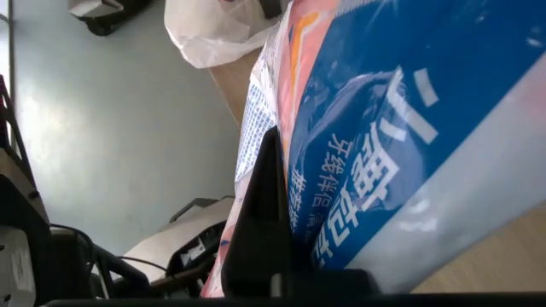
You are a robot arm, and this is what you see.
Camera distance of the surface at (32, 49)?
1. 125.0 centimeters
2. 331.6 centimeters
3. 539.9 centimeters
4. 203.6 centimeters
4
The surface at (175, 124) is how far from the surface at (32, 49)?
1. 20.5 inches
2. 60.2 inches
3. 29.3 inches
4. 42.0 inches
2
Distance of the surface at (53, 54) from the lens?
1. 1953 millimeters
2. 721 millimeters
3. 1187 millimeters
1
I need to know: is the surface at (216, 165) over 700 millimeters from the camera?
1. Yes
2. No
1
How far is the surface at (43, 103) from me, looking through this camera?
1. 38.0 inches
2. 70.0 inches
2
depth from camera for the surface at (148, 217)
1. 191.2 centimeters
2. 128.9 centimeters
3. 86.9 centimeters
2
